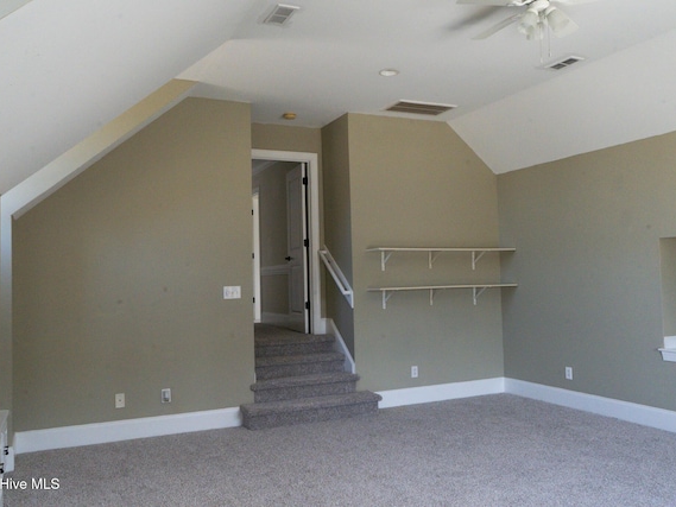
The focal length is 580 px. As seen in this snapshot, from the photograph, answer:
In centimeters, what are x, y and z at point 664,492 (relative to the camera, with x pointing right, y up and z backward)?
(193, -141, -344)

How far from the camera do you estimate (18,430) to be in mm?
4453

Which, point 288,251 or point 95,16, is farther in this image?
point 288,251

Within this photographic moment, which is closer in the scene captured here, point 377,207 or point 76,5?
point 76,5

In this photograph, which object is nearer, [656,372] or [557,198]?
[656,372]

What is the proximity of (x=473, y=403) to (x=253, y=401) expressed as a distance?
7.40 feet

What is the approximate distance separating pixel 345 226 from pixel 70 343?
2782 mm

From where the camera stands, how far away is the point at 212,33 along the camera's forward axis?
3517 mm

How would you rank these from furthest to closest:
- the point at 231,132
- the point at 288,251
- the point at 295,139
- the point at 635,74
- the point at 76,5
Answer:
the point at 288,251, the point at 295,139, the point at 231,132, the point at 635,74, the point at 76,5

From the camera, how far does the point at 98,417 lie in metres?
4.71

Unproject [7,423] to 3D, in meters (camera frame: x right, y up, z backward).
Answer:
(-2.22, -1.14, -3.87)

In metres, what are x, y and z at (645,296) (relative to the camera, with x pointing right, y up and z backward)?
(2.64, -0.37, -5.01)

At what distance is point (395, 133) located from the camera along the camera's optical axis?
6.12m

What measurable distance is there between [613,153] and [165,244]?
13.4 feet

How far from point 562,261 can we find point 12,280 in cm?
493

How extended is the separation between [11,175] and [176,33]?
115cm

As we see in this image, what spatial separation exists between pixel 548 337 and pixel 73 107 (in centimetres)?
491

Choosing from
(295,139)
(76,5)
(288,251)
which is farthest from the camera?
(288,251)

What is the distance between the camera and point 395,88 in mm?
5155

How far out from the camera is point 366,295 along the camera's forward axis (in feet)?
19.2

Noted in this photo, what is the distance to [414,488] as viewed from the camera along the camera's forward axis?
357 centimetres

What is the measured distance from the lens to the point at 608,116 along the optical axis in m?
5.00

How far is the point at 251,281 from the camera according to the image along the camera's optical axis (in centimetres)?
528
